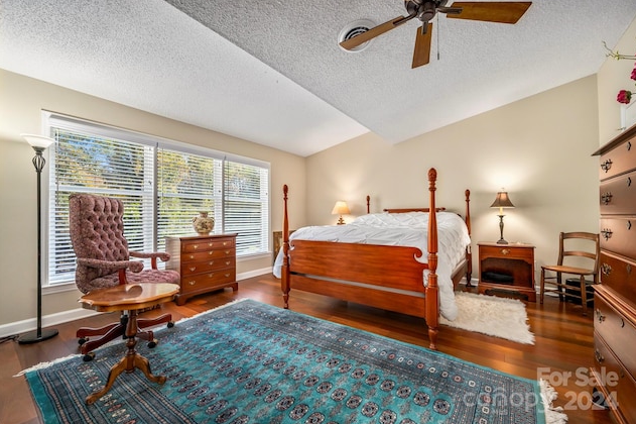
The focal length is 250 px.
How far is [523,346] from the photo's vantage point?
6.82 ft

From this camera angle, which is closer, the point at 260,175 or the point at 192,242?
the point at 192,242

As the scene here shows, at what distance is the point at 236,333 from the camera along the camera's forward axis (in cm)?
235

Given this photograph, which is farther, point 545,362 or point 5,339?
point 5,339

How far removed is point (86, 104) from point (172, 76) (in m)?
1.13

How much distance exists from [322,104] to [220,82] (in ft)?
4.67

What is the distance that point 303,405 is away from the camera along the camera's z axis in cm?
145

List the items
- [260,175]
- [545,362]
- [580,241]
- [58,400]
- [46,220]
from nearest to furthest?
[58,400], [545,362], [46,220], [580,241], [260,175]

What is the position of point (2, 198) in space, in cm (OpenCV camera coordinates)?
(-300, -13, 237)

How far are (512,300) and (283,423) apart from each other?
10.7 ft

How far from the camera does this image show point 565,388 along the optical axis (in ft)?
5.17

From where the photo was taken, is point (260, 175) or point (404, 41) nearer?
point (404, 41)

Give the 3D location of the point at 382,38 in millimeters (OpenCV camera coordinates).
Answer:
(558, -1495, 2147)

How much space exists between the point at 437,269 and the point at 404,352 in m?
0.73

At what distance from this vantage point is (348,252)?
2.59 metres

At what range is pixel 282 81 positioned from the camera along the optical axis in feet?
9.85

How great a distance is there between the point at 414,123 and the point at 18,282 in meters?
5.17

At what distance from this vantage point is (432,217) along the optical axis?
2.07m

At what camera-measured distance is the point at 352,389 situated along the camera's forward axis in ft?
5.16

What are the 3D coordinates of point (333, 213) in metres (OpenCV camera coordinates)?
(0.31, 0.03, 5.14)

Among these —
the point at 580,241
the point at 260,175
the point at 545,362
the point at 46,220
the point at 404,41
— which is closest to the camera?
the point at 545,362

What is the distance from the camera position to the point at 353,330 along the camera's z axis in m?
2.38

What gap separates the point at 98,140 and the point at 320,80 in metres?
2.72
